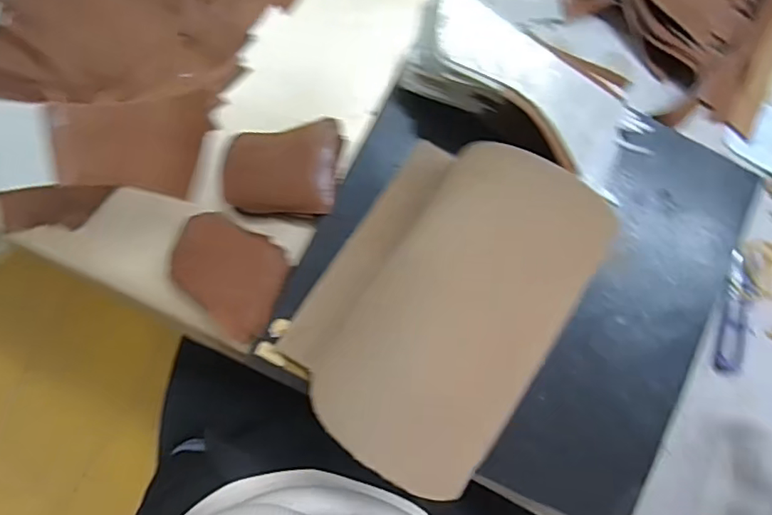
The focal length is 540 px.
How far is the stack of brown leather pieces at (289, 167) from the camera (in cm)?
41.4
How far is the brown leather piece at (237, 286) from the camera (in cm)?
39.7
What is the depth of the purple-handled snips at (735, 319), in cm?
44.9
